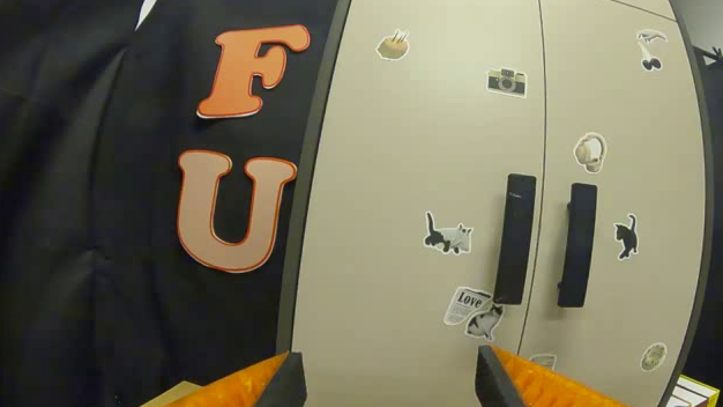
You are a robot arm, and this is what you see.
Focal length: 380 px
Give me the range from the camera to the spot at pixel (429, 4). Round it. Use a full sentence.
The estimated depth of the spot at pixel (429, 4) from the camera is 42 cm.
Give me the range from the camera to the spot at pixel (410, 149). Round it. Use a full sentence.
The estimated depth of the spot at pixel (410, 149) from the camera is 39 cm.
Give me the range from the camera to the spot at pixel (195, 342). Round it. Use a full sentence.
The estimated depth of the spot at pixel (195, 342) from the camera is 92 cm.
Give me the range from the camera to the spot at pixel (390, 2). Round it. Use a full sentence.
The estimated depth of the spot at pixel (390, 2) from the camera is 42 cm.
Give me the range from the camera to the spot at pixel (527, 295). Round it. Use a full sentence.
The estimated depth of the spot at pixel (527, 295) from the camera is 37 cm.
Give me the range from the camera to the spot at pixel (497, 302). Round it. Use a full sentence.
The estimated depth of the spot at pixel (497, 302) from the camera is 34 cm.
